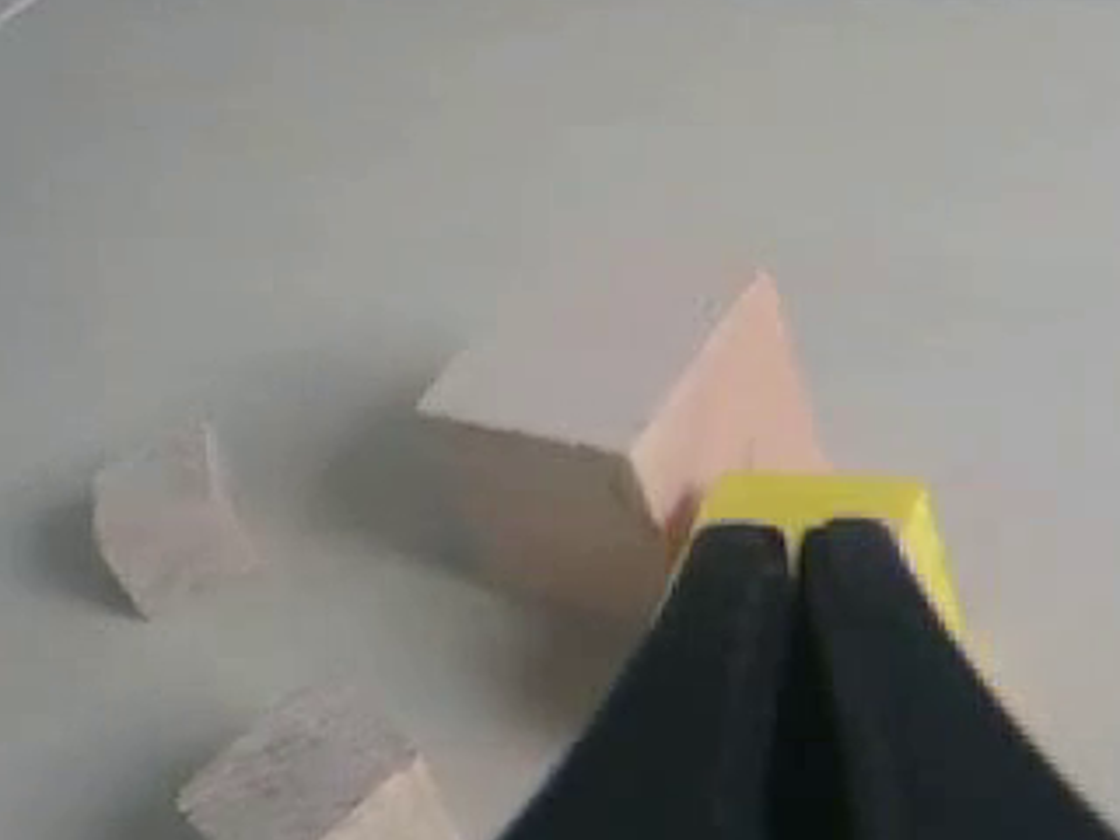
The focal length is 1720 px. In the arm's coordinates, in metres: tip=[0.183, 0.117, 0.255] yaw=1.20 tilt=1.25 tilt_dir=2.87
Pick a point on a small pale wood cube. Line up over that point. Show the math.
Small pale wood cube: pixel (323, 813)
Spot straight below the gripper: below the image
Error right in the image ≈ -0.186 m
Error up in the image ≈ 0.163 m
Image right, in the arm's axes = (cos(yaw), sin(yaw)) = (cos(1.20), sin(1.20)) = (0.362, 0.932)
Image up, in the arm's axes = (-sin(yaw), cos(yaw)) = (-0.932, 0.362)
Move = error right × image right + error up × image up = -0.186 × (0.362, 0.932) + 0.163 × (-0.932, 0.362) = (-0.219, -0.114) m
Target = tip + move = (0.183, 0.117) + (-0.219, -0.114) = (-0.036, 0.003) m
Length of the move = √((-0.219)² + (-0.114)²) = 0.247 m
Lined up already (within 0.02 m)? 0.247 ≥ 0.02, so no
